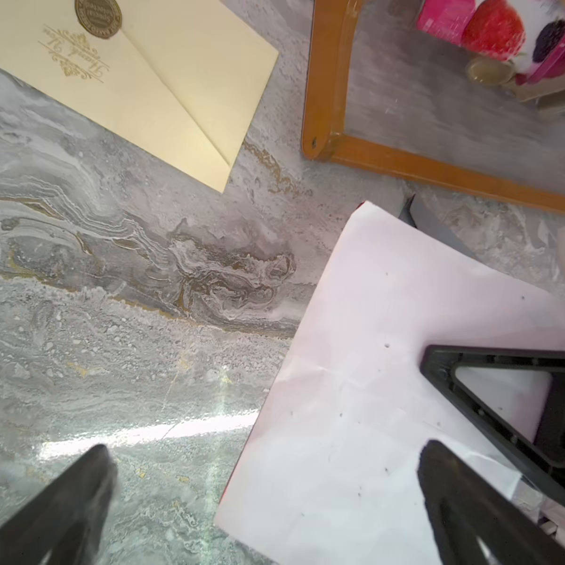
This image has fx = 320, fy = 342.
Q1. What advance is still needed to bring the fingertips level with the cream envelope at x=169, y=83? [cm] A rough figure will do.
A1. Around 18 cm to go.

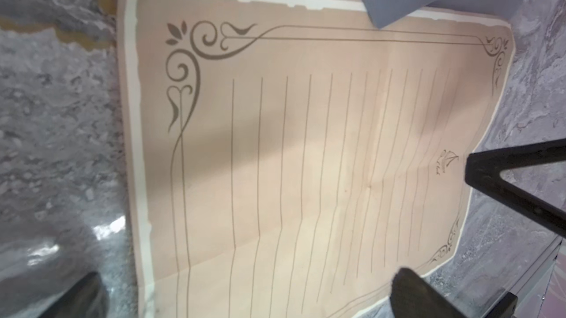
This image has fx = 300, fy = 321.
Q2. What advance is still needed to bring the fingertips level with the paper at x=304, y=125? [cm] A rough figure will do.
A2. Around 5 cm to go.

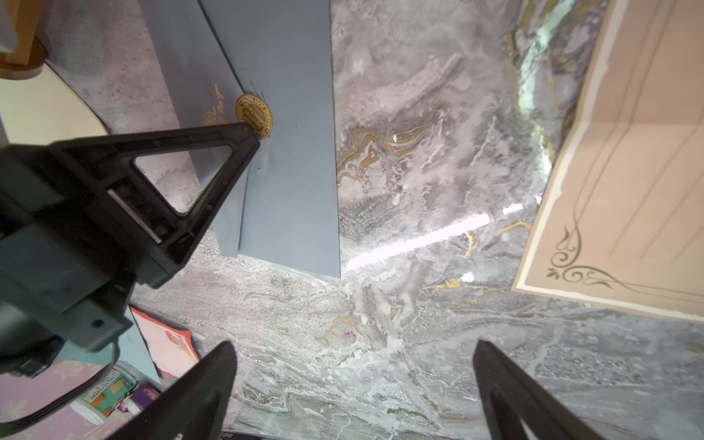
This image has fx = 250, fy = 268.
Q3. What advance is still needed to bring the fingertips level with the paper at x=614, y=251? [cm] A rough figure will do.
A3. Around 4 cm to go.

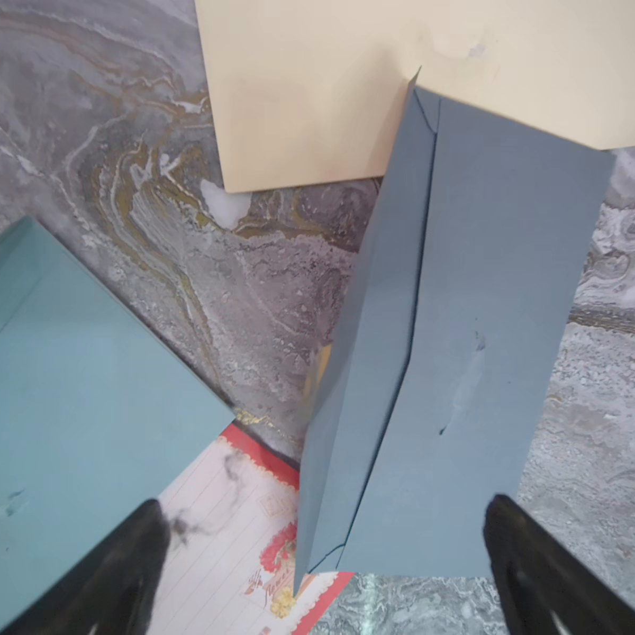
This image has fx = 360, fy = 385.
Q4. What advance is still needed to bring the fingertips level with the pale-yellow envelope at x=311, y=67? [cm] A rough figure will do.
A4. Around 11 cm to go.

